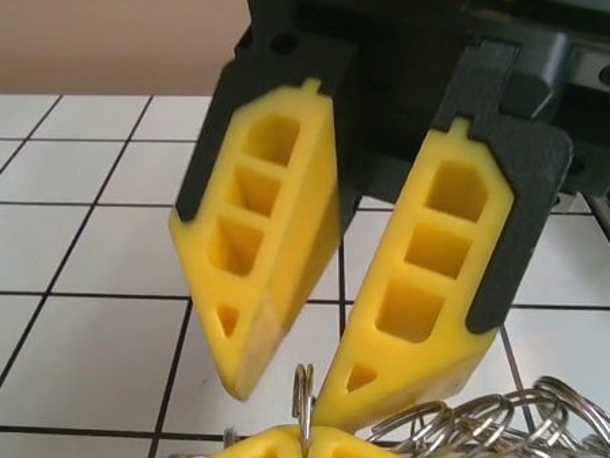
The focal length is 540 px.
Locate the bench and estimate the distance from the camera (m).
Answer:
(2,339), 0.330 m

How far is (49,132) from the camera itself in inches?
20.78

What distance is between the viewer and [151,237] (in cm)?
40.6

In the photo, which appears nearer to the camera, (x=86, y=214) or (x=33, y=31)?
(x=86, y=214)

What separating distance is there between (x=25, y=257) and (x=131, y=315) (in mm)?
108

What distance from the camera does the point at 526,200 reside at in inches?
3.86

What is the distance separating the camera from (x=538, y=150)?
100 millimetres

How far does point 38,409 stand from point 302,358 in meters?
0.152

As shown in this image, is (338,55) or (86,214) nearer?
(338,55)

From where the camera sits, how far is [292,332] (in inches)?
13.18

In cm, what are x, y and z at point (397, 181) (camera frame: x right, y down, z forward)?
(2.7, -1.4, 15.6)

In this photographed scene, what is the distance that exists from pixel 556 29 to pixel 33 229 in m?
0.399

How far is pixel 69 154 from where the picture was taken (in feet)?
1.630

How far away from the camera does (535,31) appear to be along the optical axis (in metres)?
0.109

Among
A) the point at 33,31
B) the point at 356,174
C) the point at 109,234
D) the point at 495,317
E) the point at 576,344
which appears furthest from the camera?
the point at 33,31

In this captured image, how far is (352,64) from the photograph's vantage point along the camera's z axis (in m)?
0.118

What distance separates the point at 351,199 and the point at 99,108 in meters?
0.484

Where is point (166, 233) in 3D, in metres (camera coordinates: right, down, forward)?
(-0.106, 0.003, 0.410)
